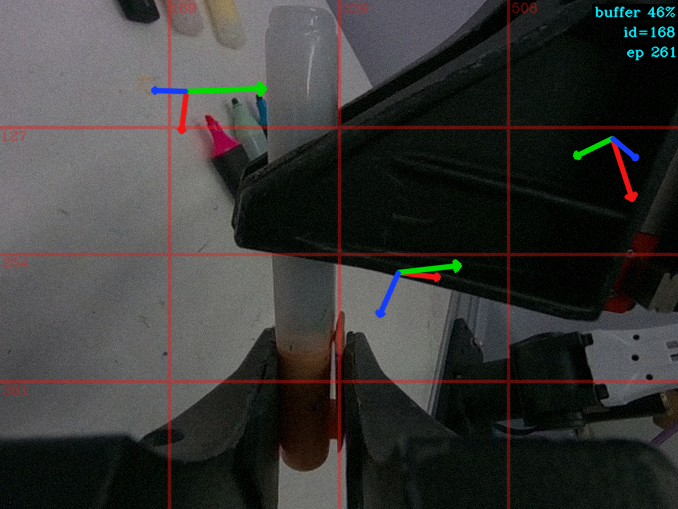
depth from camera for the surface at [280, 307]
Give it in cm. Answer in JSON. {"estimate_cm": 11.3}
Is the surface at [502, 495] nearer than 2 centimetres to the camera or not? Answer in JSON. {"estimate": false}
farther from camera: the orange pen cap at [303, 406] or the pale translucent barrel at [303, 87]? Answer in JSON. {"estimate": "orange pen cap"}
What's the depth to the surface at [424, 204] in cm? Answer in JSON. {"estimate_cm": 9.7}
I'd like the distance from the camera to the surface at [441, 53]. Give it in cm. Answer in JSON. {"estimate_cm": 11.8}
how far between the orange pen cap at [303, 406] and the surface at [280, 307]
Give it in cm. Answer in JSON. {"estimate_cm": 2.6}
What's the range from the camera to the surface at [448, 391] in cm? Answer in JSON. {"estimate_cm": 48.9}
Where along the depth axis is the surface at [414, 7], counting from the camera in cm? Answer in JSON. {"estimate_cm": 58.1}
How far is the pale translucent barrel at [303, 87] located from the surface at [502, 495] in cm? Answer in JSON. {"estimate_cm": 8.3}
